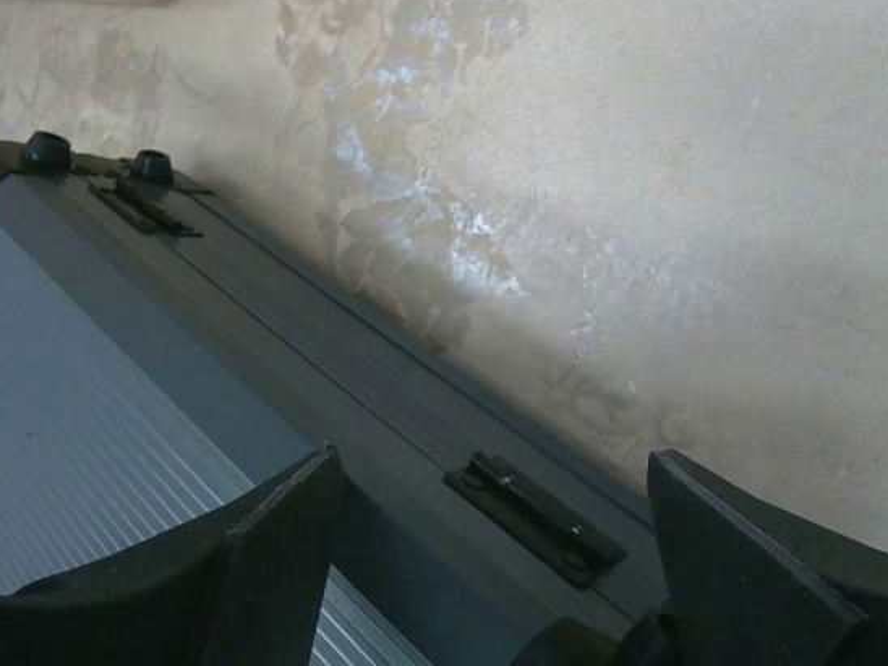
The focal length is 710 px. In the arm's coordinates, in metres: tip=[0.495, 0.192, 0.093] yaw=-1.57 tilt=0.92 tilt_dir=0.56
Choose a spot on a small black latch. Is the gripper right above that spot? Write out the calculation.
Small black latch: pixel (509, 496)
Going straight down, the gripper lands at: (644, 406)
Offset right in the picture ≈ -0.007 m
Offset up in the picture ≈ -0.013 m
Picture right, in the arm's axes = (cos(yaw), sin(yaw)) = (cos(-1.57), sin(-1.57)) = (0.001, -1.000)
Picture up, in the arm's axes = (-sin(yaw), cos(yaw)) = (1.000, 0.001)
Move = offset right · picture right + offset up · picture up = -0.007 · (0.001, -1.000) + (-0.013) · (1.000, 0.001) = (-0.013, 0.007) m
New position = tip + move = (0.495, 0.192) + (-0.013, 0.007) = (0.482, 0.199) m
Length of the move = √((-0.013)² + 0.007²) = 0.015 m
Lined up (within 0.02 m)? 0.015 < 0.02, so yes
